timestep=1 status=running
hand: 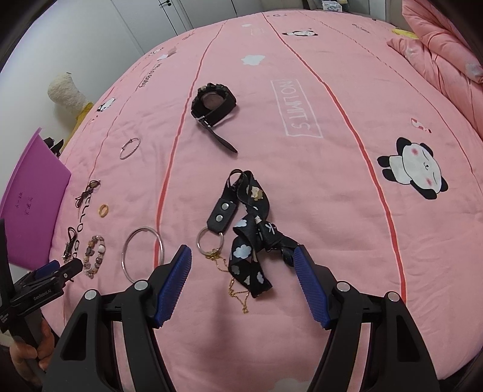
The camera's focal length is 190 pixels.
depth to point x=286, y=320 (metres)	0.130
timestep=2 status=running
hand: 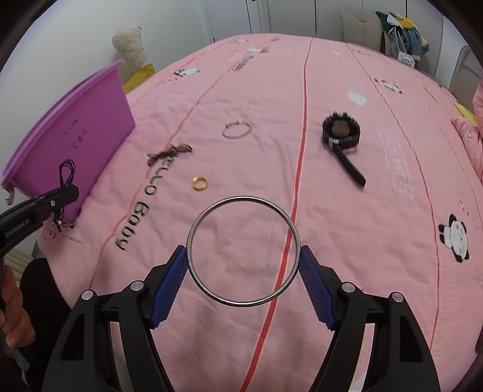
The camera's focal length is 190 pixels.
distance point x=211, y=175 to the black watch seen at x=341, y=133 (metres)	0.229
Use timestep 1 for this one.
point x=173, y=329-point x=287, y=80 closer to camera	point x=173, y=329
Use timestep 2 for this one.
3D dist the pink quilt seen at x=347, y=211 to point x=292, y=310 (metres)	0.138
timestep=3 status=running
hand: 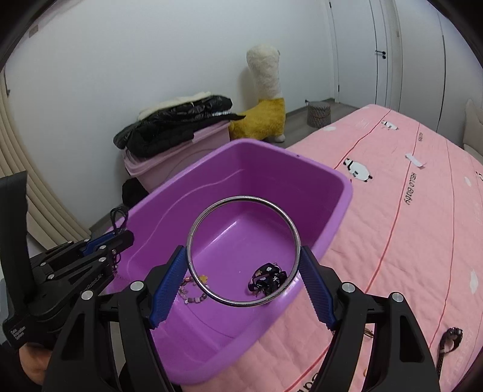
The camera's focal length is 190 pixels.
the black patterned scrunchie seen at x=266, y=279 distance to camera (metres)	0.321
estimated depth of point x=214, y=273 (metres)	0.367
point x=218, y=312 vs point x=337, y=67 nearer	point x=218, y=312
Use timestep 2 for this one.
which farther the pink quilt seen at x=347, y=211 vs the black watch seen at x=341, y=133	black watch
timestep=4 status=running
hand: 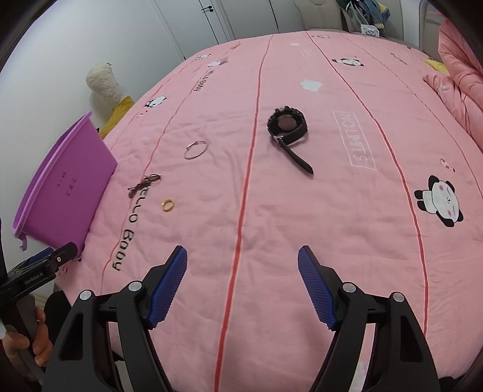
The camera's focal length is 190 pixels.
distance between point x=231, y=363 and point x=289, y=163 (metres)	0.282
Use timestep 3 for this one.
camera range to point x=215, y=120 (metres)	1.010
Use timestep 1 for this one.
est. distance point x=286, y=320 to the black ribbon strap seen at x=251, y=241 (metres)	0.074
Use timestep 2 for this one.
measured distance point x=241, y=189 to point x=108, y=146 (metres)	0.314
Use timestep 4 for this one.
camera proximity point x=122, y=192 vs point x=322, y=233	point x=322, y=233
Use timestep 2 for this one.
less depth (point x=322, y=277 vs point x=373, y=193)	point x=322, y=277
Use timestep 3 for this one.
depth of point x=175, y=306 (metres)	0.322
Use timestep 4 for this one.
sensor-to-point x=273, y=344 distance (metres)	0.156
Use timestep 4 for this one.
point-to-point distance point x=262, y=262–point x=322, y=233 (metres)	0.079
